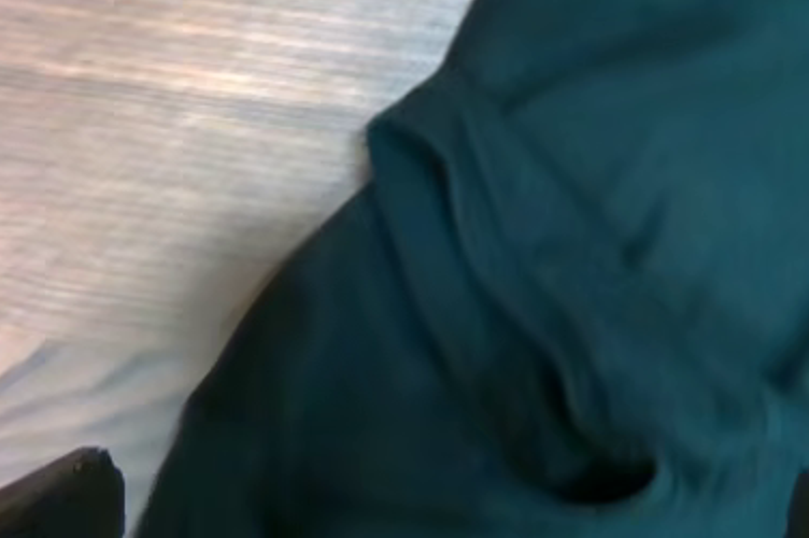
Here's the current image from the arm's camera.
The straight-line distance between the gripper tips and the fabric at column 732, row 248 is 0.19 meters.
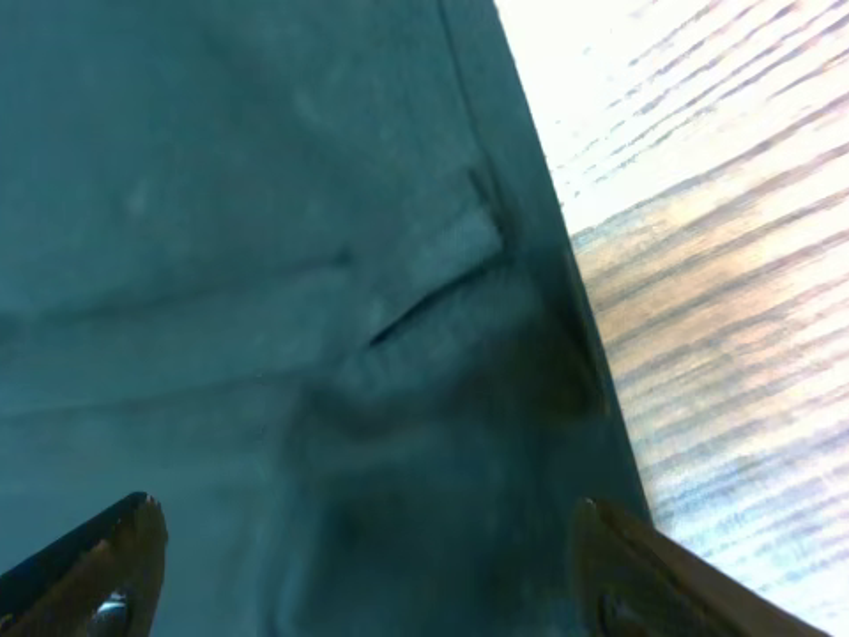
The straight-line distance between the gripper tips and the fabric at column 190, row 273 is 0.10 meters.
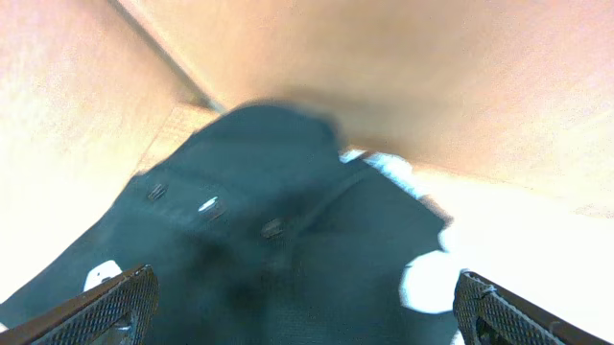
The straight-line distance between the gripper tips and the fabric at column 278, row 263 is 0.06 meters.
